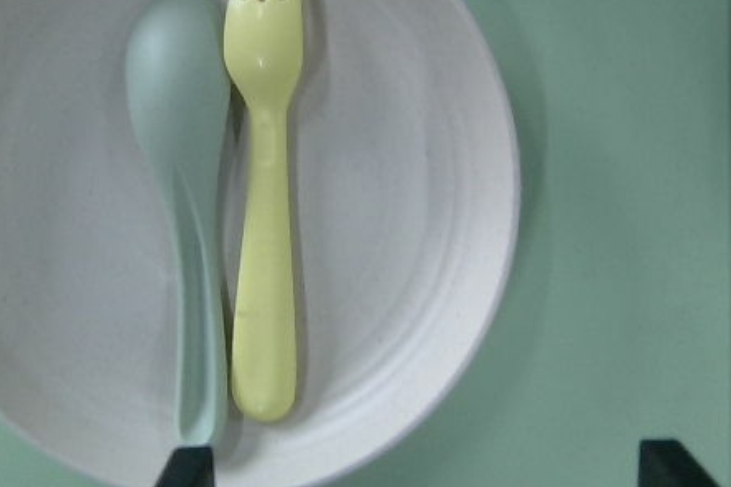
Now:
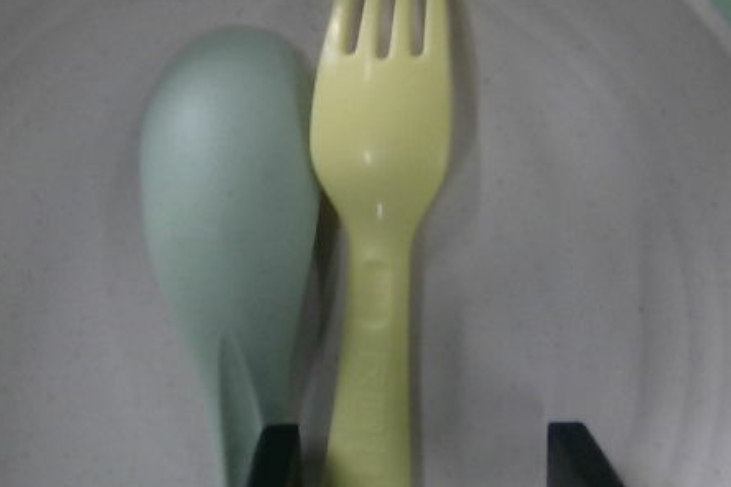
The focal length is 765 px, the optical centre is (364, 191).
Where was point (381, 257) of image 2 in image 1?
[269, 121]
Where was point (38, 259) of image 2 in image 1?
[64, 134]
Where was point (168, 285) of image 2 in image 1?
[143, 141]
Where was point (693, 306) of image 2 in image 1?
[455, 149]
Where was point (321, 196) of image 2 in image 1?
[232, 85]
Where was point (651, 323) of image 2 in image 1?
[433, 161]
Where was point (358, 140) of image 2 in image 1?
[250, 52]
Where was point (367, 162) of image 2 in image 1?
[261, 65]
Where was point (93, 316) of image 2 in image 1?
[98, 170]
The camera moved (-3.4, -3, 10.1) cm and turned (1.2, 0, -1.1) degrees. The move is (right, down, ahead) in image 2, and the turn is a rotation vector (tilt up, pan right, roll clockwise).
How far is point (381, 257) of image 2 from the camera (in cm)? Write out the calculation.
In image 1: (269, 121)
Lens distortion: small
Corrected for the turn = (269, 121) rotated by (-1.2, 0, 1.1) degrees = (270, 135)
Parallax in y = 135 − 257 = -122 px
Pixels from centre = 135 − 191 = -56 px
Depth = (focal length × move down − pixels from centre × move ahead) / parallax = (765 × (-3) − (-56) × 10.1) / (-122) = (-2295 − (-565.6)) / (-122) = -1729.4 / (-122) = 14.2 cm
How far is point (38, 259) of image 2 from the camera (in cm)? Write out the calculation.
In image 1: (64, 134)
Lens distortion: small
Corrected for the turn = (64, 134) rotated by (-1.2, 0, 1.1) degrees = (65, 144)
Parallax in y = 144 − 259 = -115 px
Pixels from centre = 144 − 191 = -47 px
Depth = (focal length × move down − pixels from centre × move ahead) / parallax = (765 × (-3) − (-47) × 10.1) / (-115) = (-2295 − (-474.7)) / (-115) = -1820.3 / (-115) = 15.8 cm
